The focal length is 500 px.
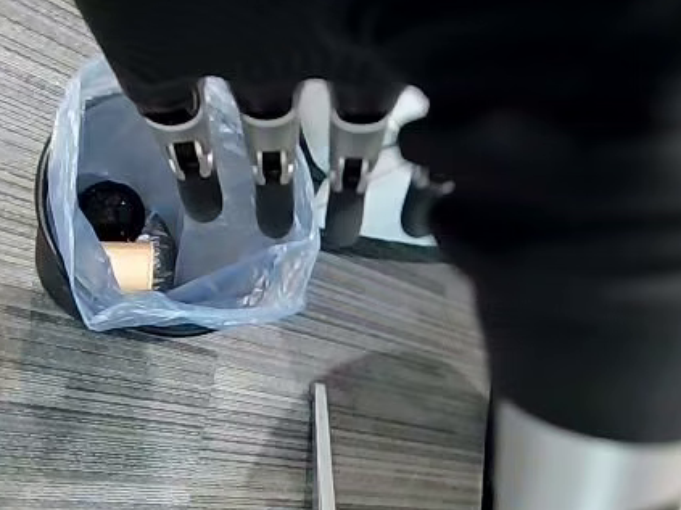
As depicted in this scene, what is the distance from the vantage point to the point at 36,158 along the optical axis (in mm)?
579

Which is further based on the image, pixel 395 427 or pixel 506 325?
pixel 395 427

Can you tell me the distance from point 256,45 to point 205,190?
98 mm

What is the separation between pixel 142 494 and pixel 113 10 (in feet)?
2.078

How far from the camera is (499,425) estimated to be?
69mm

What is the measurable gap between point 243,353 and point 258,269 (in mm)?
218

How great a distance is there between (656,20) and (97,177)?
0.592 meters

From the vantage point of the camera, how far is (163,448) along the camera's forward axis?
1.973 feet

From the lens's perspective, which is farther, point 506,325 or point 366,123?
point 366,123

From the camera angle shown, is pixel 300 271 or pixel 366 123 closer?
pixel 366 123

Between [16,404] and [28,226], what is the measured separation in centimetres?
19.3

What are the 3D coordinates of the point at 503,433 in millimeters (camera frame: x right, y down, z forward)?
(23, 25, 68)

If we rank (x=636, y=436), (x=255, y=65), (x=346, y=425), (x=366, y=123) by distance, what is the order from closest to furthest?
(x=636, y=436), (x=255, y=65), (x=366, y=123), (x=346, y=425)

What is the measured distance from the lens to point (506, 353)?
64 millimetres

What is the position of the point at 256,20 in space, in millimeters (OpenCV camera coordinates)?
(-11, -32, 72)

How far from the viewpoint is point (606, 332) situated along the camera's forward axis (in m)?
0.054

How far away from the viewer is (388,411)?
2.630 ft

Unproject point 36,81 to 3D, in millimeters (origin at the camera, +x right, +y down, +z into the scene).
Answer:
(-339, -192, 594)

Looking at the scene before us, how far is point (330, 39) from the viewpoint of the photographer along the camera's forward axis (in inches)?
2.82

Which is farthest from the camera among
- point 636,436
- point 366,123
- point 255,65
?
point 366,123

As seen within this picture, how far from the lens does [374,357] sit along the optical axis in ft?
2.617

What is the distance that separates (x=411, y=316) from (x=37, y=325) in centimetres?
54.6

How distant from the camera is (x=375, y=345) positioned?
80.3cm
